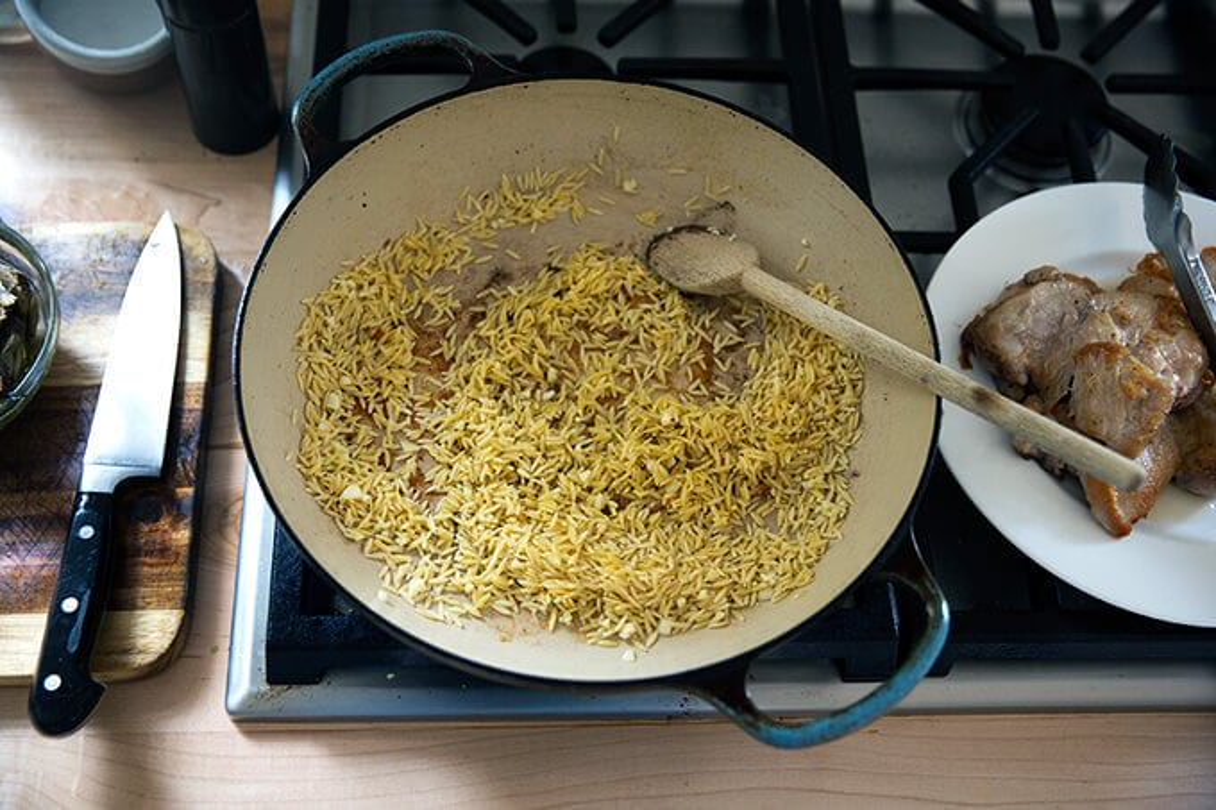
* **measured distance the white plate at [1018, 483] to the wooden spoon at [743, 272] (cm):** 17
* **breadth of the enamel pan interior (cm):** 30
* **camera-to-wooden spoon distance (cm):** 93
